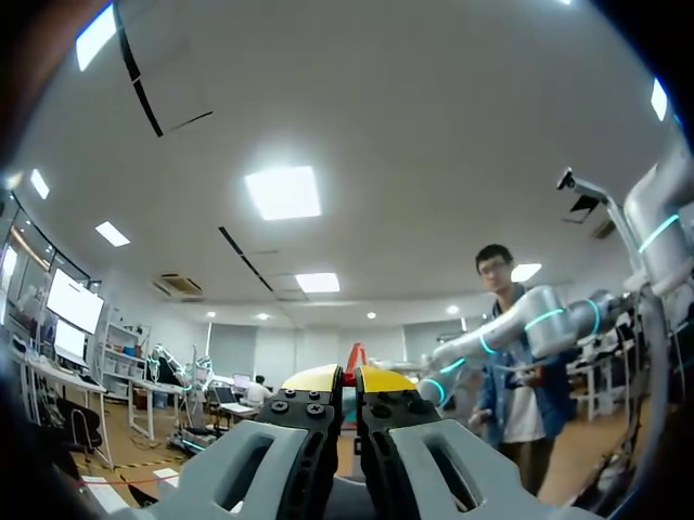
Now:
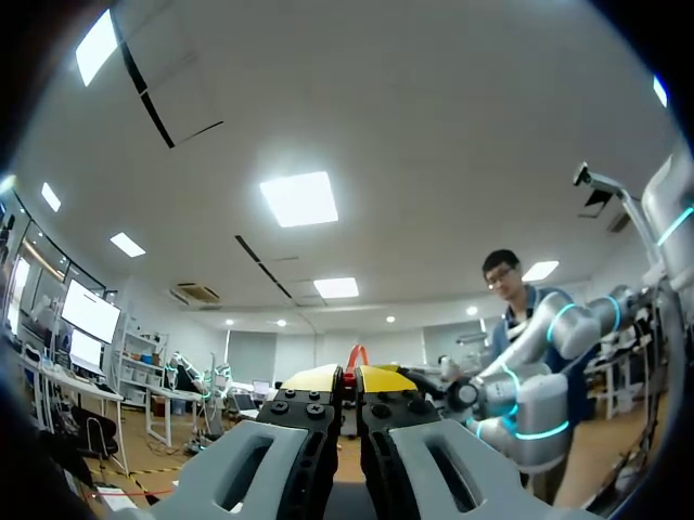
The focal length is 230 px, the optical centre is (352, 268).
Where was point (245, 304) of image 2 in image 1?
[227, 297]
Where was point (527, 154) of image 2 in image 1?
[514, 158]
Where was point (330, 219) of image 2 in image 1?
[313, 214]
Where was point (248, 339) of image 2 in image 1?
[229, 332]
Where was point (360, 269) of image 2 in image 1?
[342, 265]
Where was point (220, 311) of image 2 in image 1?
[202, 303]
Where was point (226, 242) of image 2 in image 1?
[209, 233]
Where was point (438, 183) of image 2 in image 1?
[423, 182]
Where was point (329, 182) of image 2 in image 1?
[313, 177]
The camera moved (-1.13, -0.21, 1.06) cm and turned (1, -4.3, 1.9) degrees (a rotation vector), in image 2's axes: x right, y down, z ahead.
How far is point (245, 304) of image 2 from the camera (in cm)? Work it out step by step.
Same point in image 1: (227, 297)
Lens distortion: too large to triangulate
Depth by eye ≈ 410.5 cm
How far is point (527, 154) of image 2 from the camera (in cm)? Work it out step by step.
Same point in image 1: (514, 158)
Lens distortion: too large to triangulate
Depth by eye ≈ 134.2 cm
